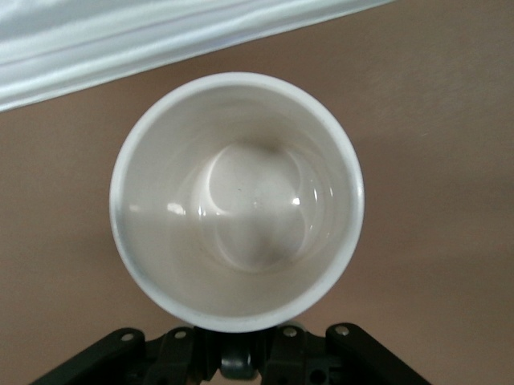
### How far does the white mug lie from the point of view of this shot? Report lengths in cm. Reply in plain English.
The depth at the white mug is 20.2 cm.

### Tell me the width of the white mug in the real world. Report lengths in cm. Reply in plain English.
The real width of the white mug is roughly 10.1 cm.

